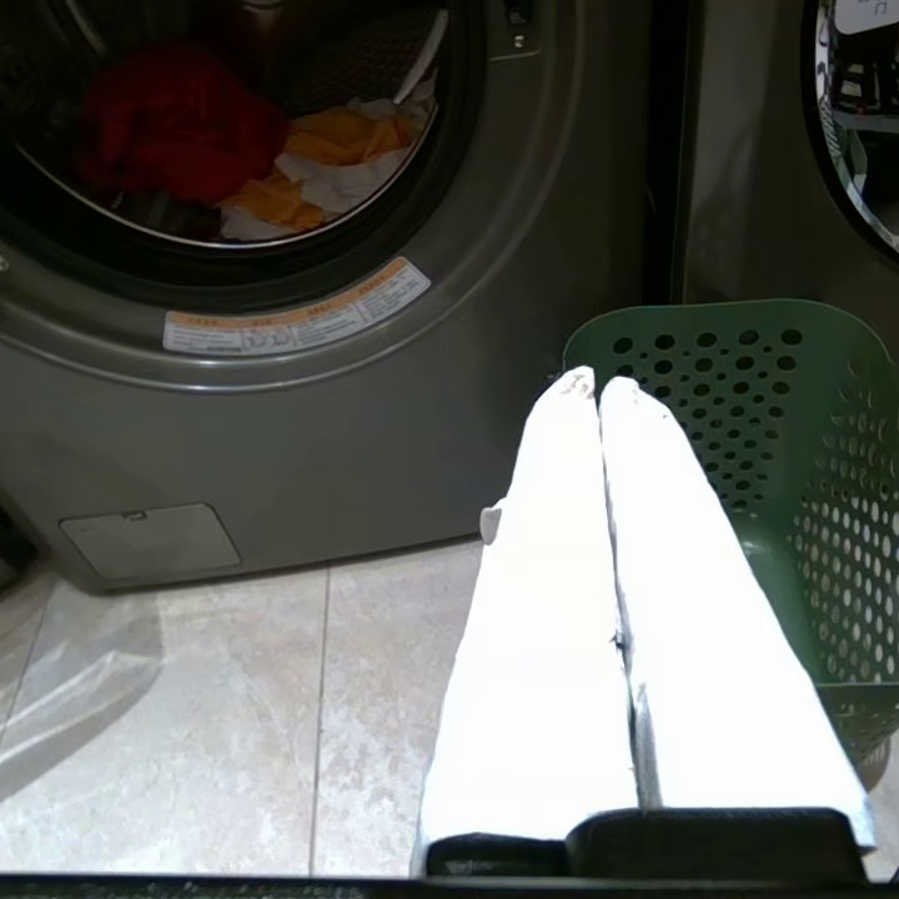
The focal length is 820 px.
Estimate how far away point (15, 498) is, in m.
0.798
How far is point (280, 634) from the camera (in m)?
0.890
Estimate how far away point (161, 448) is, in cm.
77.4
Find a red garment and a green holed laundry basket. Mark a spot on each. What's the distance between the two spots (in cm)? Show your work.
Red garment: at (180, 135), depth ≈ 91.2 cm
Green holed laundry basket: at (779, 382), depth ≈ 79.4 cm
Offset in the image plane ≈ 69.7 cm
Depth offset = 91.2 − 79.4 = 11.8 cm
Total distance = √(offset in the image plane² + depth offset²) = √(69.7² + 11.8²) = 70.7 cm
